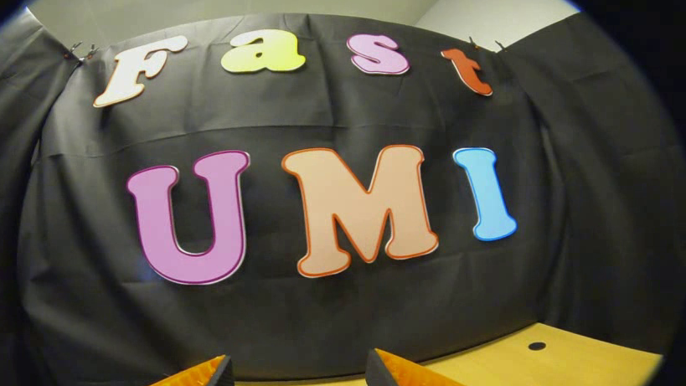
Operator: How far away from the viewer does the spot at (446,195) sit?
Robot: Somewhere near 67.3 centimetres.
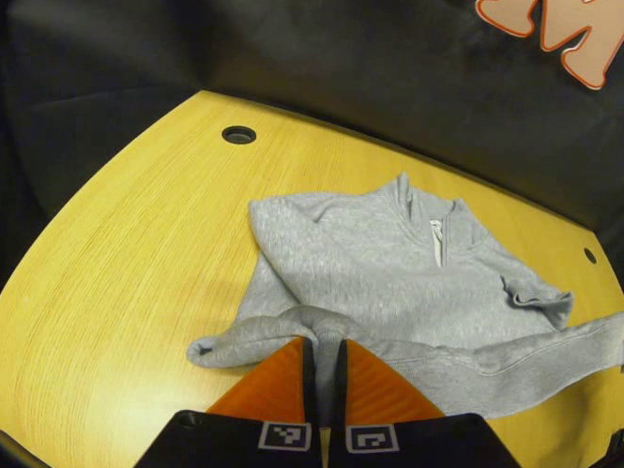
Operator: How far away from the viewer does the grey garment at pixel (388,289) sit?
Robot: Somewhere near 26.9 centimetres.
